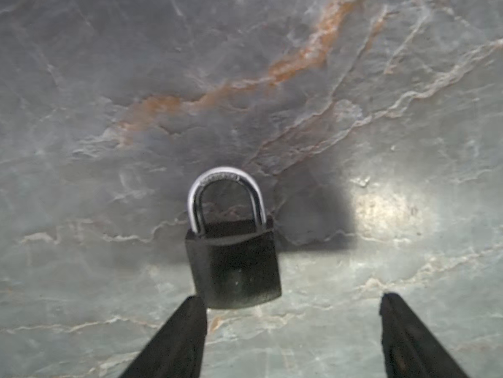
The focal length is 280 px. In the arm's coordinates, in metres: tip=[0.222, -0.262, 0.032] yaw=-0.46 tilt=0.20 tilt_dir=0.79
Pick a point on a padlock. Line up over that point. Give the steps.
Padlock: pixel (233, 256)
Spot straight below the gripper: (282, 285)
Offset right in the image ~ -0.017 m
Offset up in the image ~ 0.015 m
Image right, in the arm's axes = (cos(yaw), sin(yaw)) = (cos(-0.46), sin(-0.46)) = (0.896, -0.444)
Image up, in the arm's axes = (-sin(yaw), cos(yaw)) = (0.444, 0.896)
Move = offset right * image right + offset up * image up = -0.017 * (0.896, -0.444) + 0.015 * (0.444, 0.896) = (-0.009, 0.021) m
Goal = tip + move = (0.222, -0.262) + (-0.009, 0.021) = (0.213, -0.241) m
Length of the move = sqrt((-0.009)**2 + 0.021**2) = 0.023 m
Lined up before the move (within 0.02 m)? 0.023 >= 0.02, so no
